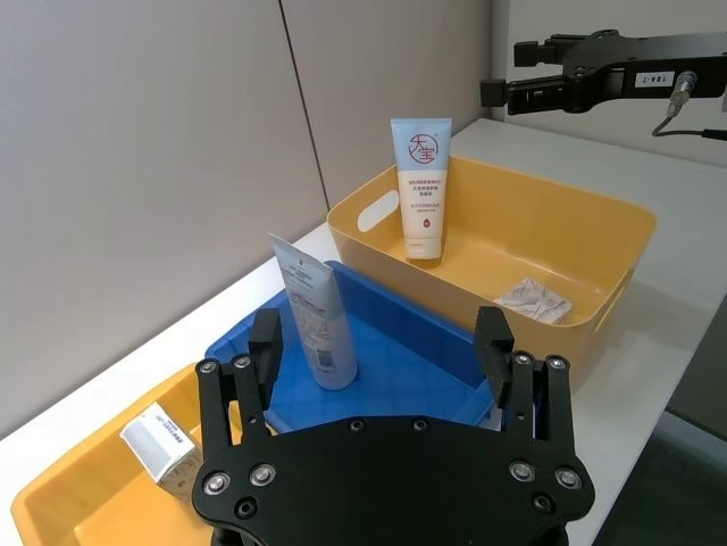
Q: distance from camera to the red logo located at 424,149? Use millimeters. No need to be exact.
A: 500 millimetres.
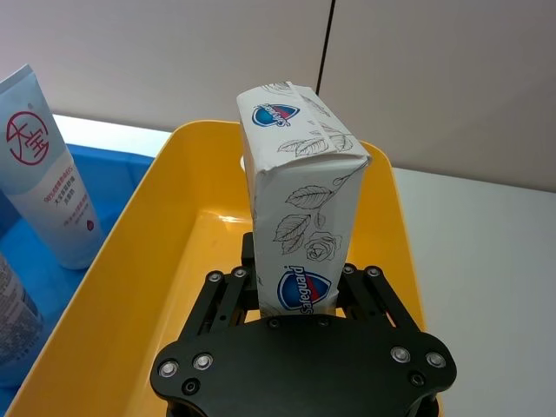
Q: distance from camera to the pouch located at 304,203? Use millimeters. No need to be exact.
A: 98 millimetres.
